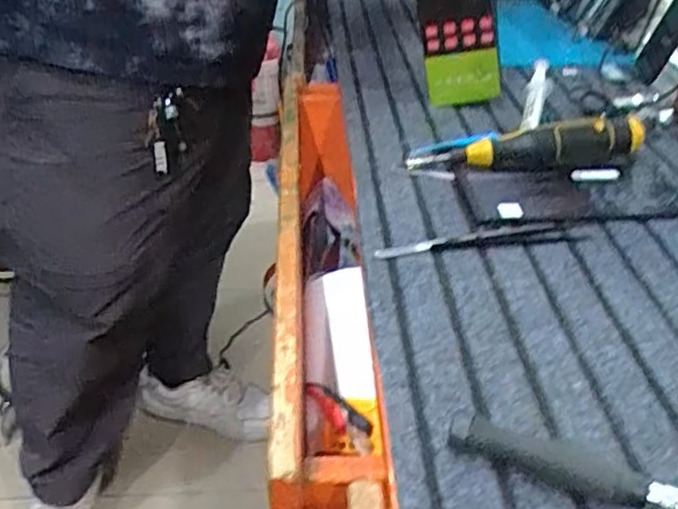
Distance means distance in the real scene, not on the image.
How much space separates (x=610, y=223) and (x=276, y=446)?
0.344 m

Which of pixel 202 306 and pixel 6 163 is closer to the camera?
pixel 6 163

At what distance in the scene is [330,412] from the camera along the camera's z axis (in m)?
0.509

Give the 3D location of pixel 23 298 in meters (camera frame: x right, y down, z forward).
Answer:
(-0.412, 0.057, 0.873)

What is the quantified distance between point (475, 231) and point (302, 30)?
0.664 m

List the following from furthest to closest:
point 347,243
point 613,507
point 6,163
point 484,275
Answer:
1. point 6,163
2. point 347,243
3. point 484,275
4. point 613,507

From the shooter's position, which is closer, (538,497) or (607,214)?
(538,497)

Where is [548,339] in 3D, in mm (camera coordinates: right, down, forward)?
(136, 55, 435)

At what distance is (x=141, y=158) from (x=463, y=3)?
427mm

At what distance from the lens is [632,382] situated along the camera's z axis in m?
0.402

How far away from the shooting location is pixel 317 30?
110.6cm

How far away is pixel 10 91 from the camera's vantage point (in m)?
0.762

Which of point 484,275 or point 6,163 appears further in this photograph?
point 6,163

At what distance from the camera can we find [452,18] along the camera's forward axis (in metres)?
0.701

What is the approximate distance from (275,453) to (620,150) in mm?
450

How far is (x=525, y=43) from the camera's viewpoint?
90.1 centimetres

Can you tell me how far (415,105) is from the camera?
0.758 metres

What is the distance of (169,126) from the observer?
0.830 meters

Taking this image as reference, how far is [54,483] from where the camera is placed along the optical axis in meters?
1.052

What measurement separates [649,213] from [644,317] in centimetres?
14.3

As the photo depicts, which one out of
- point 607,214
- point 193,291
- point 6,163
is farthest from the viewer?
point 193,291

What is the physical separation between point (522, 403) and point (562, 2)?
86.2cm

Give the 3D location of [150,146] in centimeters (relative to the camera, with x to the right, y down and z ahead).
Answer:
(-23.5, -13.4, 83.4)
